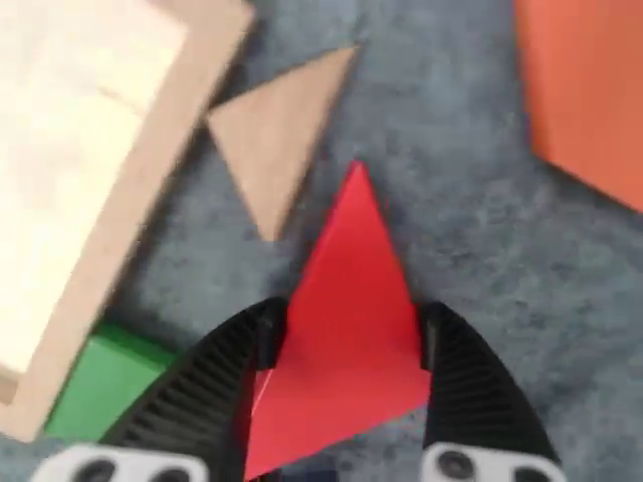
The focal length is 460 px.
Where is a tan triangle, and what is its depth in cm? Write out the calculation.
Location: (272, 140)
Edges: (219, 105), (315, 146)
Span in the image = sqrt((315 - 219)**2 + (146 - 105)**2) = 104 px
Physical span ~ 2.2 cm
Depth = focal length * physical span / span in the image = 460 * 2.2 / 104 = 9.7 cm
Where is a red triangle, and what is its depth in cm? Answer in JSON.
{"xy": [353, 251], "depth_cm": 10.6}
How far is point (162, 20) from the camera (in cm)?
9.5
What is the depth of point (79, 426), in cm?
12.2
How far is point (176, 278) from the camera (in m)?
0.118
